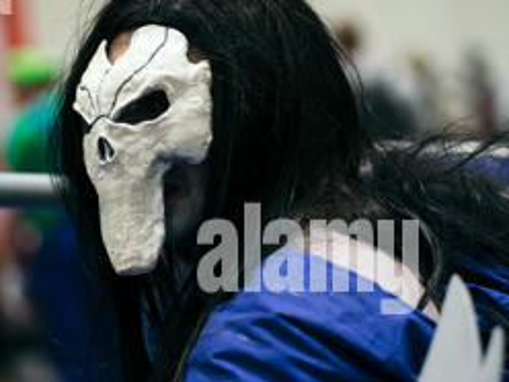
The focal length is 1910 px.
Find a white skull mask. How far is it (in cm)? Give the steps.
Location: (142, 136)
Edges: (122, 274), (157, 25)
Apparent size = √((157 - 122)² + (274 - 25)²) = 251 px
Physical size ≈ 22.6 cm
Distance from the camera = focal length · physical size / apparent size = 1910 · 22.6 / 251 = 172.0 cm
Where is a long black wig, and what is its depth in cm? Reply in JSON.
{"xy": [288, 175], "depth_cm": 173.3}
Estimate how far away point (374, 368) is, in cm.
155.4
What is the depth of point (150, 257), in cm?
171.9
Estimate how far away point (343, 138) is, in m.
1.790
